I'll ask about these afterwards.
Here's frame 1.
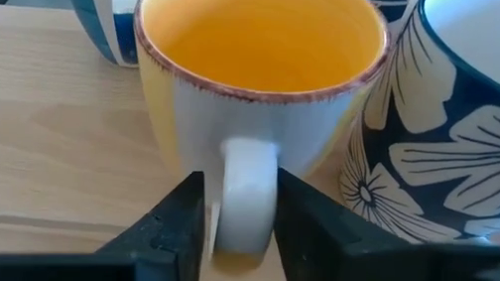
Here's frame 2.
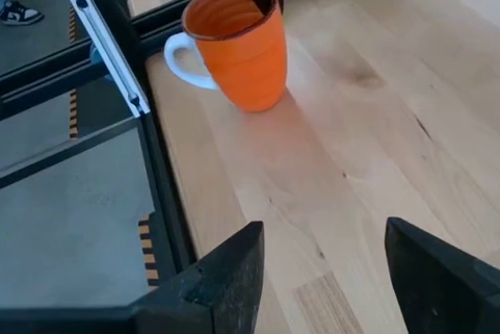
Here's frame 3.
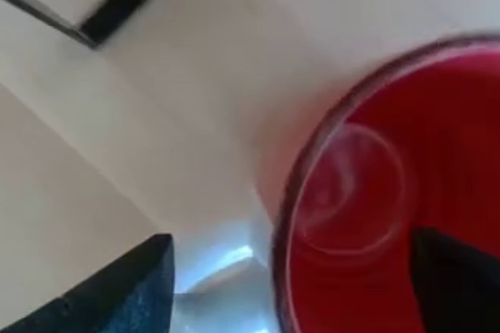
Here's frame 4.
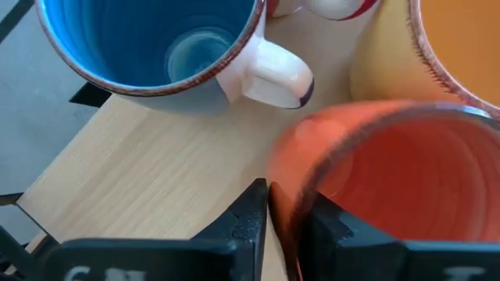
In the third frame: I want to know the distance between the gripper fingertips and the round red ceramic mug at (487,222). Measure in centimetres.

About 9.4 centimeters.

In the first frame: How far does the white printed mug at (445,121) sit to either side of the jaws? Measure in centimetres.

6.9 centimeters to the right, roughly.

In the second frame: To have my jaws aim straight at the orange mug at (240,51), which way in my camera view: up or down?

Head up to aim at the orange mug at (240,51).

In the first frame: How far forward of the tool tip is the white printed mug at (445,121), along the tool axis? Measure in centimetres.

0.5 centimeters or so.

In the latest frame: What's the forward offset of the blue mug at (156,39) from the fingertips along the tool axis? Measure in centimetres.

I'd say 8.0 centimeters.

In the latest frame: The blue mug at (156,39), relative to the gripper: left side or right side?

Left.

